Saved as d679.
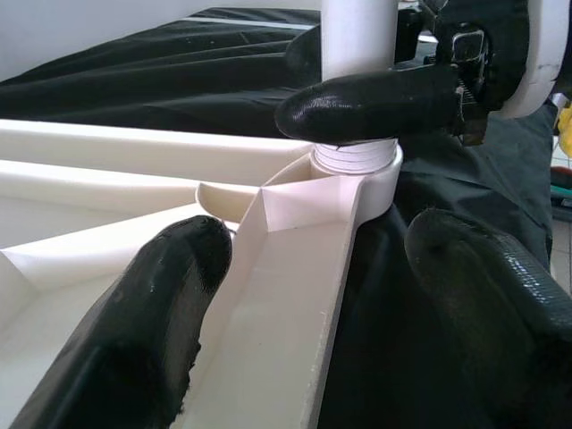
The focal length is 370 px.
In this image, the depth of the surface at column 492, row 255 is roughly 69 mm.
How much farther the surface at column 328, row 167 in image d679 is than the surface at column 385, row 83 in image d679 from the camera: 83 mm.
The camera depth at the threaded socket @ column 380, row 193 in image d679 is 233 mm.
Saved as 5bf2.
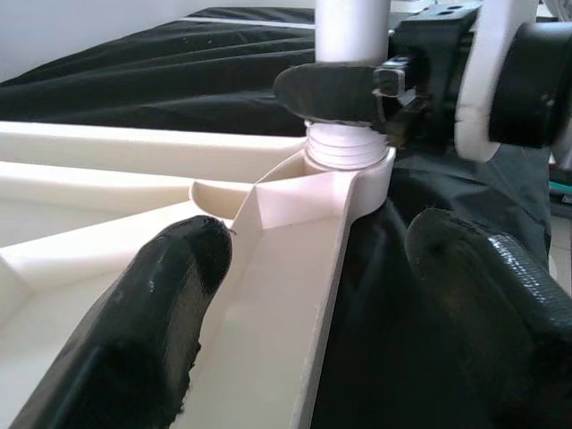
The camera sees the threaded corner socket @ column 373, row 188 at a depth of 237 mm.
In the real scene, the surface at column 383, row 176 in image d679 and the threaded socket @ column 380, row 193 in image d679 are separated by 14 mm, point to point.
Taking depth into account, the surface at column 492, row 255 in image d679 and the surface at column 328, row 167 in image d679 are 160 mm apart.
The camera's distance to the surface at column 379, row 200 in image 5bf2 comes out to 249 mm.
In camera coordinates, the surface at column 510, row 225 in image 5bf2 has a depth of 243 mm.
